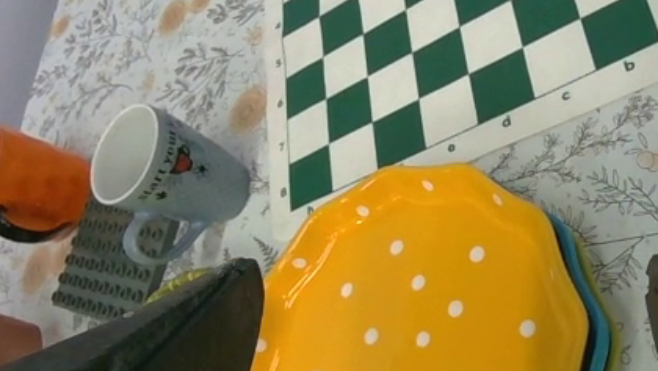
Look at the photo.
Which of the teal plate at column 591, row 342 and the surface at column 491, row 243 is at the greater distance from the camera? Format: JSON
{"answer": "surface at column 491, row 243"}

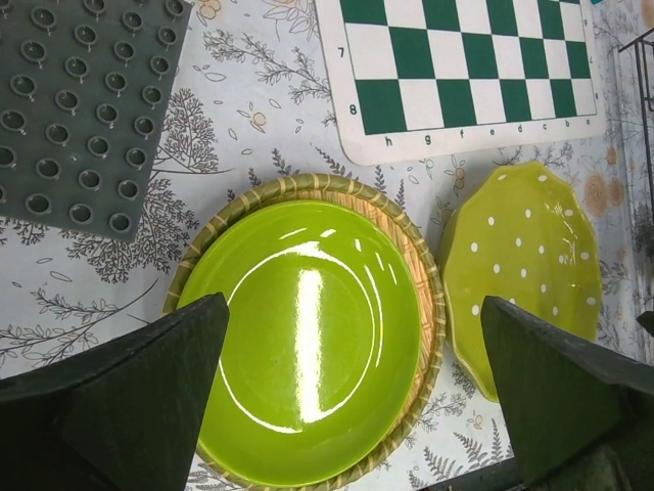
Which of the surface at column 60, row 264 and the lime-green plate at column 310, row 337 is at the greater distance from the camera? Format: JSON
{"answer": "lime-green plate at column 310, row 337"}

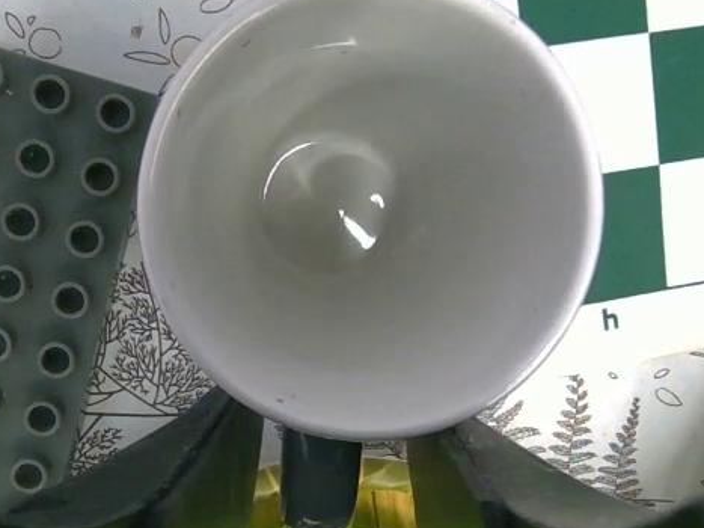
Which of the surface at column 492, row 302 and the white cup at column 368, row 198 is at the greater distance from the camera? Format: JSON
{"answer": "white cup at column 368, row 198"}

